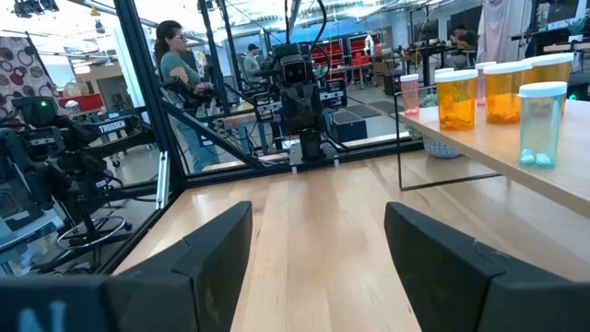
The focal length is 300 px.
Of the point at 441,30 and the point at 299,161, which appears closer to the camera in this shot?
the point at 299,161

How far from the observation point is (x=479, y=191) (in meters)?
0.501

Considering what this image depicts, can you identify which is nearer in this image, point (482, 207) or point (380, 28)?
point (482, 207)

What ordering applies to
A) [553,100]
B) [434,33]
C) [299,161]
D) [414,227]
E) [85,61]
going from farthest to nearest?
[434,33]
[85,61]
[299,161]
[553,100]
[414,227]

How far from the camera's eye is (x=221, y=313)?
0.066m

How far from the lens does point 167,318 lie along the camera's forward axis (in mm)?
44

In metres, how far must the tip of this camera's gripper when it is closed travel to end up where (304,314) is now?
0.250

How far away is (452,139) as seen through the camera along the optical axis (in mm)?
330

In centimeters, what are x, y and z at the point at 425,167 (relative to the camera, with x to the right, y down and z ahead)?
(28.2, 0.8, 64.1)

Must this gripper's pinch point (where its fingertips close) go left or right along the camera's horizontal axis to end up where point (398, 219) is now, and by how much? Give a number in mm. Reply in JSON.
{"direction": "right", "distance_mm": 22}

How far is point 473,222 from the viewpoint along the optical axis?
418 millimetres

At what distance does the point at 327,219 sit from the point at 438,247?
438 mm

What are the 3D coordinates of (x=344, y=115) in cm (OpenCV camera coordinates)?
(51.4, -49.7, 310.0)

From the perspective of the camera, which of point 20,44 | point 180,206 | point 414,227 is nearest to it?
point 414,227

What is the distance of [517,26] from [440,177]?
590.9 centimetres

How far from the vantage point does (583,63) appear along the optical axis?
10.686 feet

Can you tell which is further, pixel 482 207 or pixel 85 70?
pixel 85 70

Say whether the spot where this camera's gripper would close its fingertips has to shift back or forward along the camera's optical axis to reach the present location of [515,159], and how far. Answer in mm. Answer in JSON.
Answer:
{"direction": "forward", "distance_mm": 138}

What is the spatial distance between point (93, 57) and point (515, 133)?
500.9 centimetres

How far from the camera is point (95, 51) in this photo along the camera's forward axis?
158.97 inches

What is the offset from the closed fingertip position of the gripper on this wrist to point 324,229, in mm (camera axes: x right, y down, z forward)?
(37, 86, 366)

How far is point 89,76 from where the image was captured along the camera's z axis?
13.331ft

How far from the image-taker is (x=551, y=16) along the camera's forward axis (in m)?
3.940

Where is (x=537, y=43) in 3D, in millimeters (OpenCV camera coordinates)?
(3186, -1569, 3860)

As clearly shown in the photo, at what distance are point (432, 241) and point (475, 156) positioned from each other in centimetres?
25.7

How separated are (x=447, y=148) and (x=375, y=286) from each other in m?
0.439
